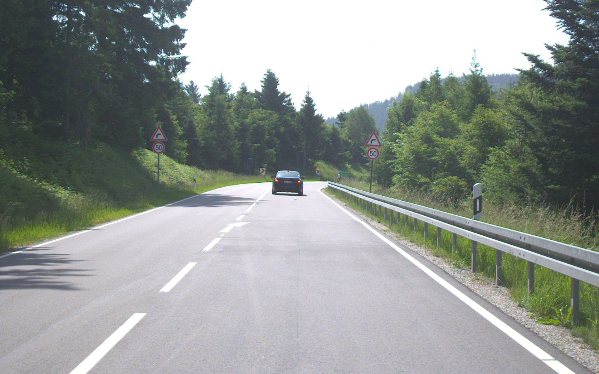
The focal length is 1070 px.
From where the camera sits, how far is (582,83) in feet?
113

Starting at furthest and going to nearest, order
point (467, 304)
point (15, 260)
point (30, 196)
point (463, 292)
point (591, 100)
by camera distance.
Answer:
point (591, 100) → point (30, 196) → point (15, 260) → point (463, 292) → point (467, 304)

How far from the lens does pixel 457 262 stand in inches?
693

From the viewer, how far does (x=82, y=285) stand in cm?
1369

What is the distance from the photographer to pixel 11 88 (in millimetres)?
45352

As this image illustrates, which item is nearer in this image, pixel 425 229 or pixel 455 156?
pixel 425 229

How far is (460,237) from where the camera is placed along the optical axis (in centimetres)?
1990

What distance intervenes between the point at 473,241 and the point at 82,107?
110 feet

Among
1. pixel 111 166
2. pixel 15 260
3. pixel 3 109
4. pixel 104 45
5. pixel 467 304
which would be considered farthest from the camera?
pixel 104 45

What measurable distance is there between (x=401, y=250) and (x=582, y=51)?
65.5 feet

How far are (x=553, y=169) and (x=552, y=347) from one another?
2716 centimetres

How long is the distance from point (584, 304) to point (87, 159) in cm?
3877

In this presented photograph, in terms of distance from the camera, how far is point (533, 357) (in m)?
8.76

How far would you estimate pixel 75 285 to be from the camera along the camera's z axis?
13.7 meters

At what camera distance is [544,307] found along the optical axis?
433 inches

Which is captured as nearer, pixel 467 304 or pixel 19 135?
pixel 467 304

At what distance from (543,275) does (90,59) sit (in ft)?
142

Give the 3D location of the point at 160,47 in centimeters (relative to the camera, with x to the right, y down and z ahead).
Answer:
(-829, -816, 6486)

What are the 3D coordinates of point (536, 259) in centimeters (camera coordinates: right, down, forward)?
(276, 87, 1238)

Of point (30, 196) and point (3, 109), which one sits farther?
point (3, 109)

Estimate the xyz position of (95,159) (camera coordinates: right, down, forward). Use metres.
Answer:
(-9.08, -1.06, 48.00)

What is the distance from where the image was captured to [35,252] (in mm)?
19672

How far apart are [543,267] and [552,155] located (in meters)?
23.2
